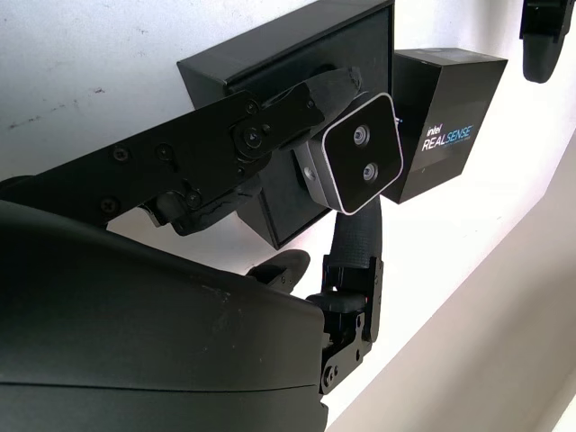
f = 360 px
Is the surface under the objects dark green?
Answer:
No, it's whitish.
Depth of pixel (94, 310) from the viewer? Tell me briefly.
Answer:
Close to 52 mm.
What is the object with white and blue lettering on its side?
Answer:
It is a black Intel RealSense box.
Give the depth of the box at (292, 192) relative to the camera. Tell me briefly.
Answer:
162 mm from the camera.
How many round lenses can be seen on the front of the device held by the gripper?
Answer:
Two
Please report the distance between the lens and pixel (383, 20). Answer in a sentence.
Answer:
That's 152 mm.
